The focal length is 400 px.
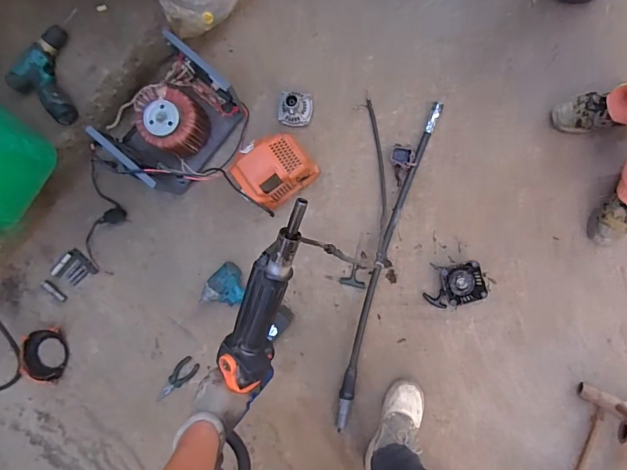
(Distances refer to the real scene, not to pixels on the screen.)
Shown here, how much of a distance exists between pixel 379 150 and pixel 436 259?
0.338 metres

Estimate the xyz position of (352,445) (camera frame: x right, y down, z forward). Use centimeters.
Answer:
(11.1, 58.5, 109.9)

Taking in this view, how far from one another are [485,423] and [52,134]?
1366 millimetres

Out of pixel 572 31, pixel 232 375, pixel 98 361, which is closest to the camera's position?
pixel 232 375

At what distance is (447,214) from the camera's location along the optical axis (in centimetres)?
108.4

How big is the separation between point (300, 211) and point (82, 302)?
992mm

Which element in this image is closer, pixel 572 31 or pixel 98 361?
pixel 572 31

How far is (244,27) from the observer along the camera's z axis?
3.634 ft

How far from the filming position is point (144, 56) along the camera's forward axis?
3.440 ft

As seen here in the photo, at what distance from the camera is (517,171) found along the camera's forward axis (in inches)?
41.78

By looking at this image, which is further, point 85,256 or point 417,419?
point 85,256

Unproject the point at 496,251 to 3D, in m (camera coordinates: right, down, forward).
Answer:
(0.504, 0.044, 1.063)

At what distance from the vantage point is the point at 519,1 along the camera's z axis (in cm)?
102.2

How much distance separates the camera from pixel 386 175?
3.522 ft

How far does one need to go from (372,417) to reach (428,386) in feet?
0.582

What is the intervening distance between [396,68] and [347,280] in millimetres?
598

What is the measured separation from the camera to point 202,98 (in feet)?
3.547

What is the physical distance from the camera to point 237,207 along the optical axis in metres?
1.114

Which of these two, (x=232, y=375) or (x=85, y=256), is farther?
(x=85, y=256)

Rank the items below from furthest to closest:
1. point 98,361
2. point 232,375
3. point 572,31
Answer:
point 98,361 > point 572,31 > point 232,375

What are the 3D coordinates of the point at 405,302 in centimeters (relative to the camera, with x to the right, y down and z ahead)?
(25.7, 18.7, 108.7)

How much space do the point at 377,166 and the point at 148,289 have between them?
2.387ft

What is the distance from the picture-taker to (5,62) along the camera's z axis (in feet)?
3.487
